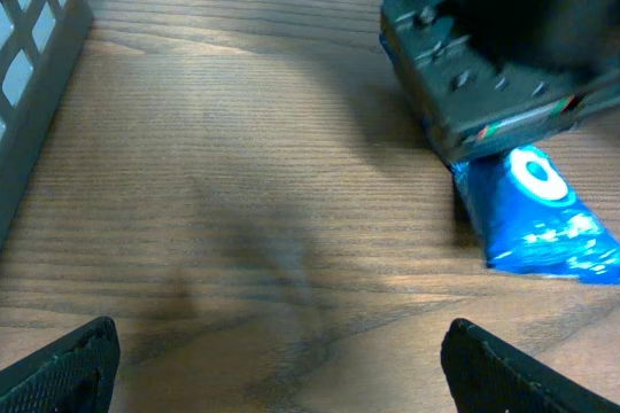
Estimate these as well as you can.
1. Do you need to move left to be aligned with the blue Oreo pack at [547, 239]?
no
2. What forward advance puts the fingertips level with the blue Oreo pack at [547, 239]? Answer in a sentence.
To be level with the blue Oreo pack at [547, 239], the gripper must still advance 6.0 centimeters.
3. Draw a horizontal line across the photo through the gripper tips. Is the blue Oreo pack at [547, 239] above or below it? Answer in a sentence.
In the photo, the blue Oreo pack at [547, 239] is above the gripper tips.
